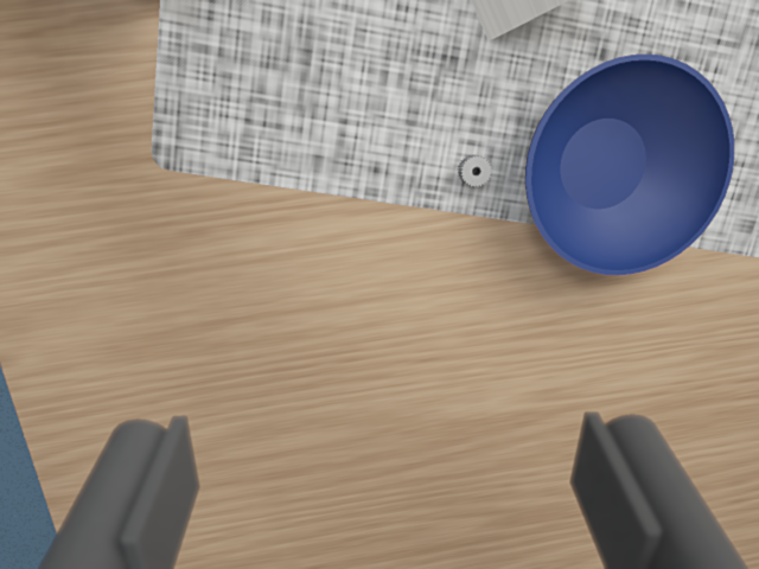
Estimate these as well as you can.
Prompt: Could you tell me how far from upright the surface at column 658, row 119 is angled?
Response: About 52°

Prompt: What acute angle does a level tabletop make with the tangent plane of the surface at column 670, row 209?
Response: About 44°

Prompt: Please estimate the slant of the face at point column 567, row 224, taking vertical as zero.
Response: About 49°

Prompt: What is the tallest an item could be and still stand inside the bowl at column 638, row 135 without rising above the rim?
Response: About 4.9 cm

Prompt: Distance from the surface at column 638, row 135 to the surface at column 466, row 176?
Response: About 16.0 cm

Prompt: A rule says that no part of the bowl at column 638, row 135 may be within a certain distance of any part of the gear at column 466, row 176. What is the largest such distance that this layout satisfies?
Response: About 3.1 cm

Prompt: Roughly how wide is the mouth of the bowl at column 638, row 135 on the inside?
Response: About 16.8 cm

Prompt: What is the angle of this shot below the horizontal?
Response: About 72°

